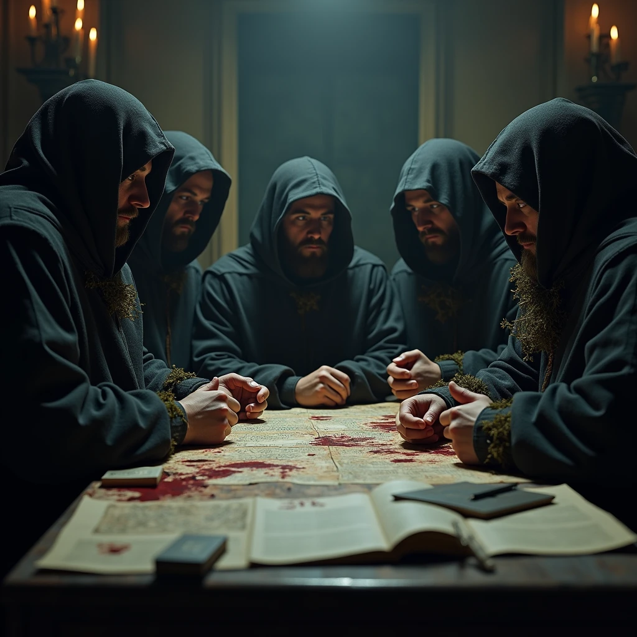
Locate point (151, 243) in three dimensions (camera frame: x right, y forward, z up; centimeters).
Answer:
(-94, 395, 42)

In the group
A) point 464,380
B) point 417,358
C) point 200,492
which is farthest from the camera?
point 417,358

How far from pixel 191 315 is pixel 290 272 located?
0.66 m

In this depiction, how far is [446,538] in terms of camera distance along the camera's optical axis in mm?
1421

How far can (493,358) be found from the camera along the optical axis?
12.0 feet

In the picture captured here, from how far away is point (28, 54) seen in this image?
17.6ft

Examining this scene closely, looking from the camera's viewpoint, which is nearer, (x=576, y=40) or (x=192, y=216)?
(x=192, y=216)

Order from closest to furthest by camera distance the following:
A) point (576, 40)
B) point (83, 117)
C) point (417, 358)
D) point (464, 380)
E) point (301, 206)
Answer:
point (83, 117), point (464, 380), point (417, 358), point (301, 206), point (576, 40)

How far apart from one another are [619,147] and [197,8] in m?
4.37

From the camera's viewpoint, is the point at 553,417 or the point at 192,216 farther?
the point at 192,216

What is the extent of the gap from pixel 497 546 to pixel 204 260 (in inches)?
186

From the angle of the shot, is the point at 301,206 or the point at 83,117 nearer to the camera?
the point at 83,117

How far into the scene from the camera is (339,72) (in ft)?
20.0

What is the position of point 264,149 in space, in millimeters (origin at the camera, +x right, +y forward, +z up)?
(-467, 6059, 1450)

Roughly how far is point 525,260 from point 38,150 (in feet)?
5.88

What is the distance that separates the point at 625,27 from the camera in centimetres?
562

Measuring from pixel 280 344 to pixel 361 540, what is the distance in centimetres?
274

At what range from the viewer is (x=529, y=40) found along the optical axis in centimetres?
587

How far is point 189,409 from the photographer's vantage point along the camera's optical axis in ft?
7.93

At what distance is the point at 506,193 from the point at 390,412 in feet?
4.19

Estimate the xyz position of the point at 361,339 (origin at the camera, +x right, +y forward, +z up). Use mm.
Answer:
(253, 4133, -122)

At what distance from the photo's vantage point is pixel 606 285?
2.09 m

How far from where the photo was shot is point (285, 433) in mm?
2803
